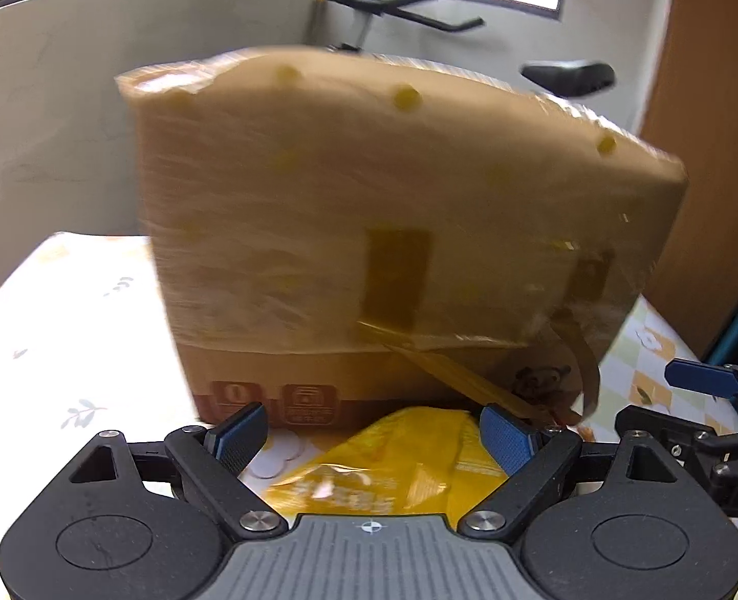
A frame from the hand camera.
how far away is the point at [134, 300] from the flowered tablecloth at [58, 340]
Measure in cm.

roughly 9.5 centimetres

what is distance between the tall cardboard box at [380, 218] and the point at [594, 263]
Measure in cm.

roughly 11.7 centimetres

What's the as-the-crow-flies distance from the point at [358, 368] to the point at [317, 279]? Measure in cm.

roughly 6.2 centimetres

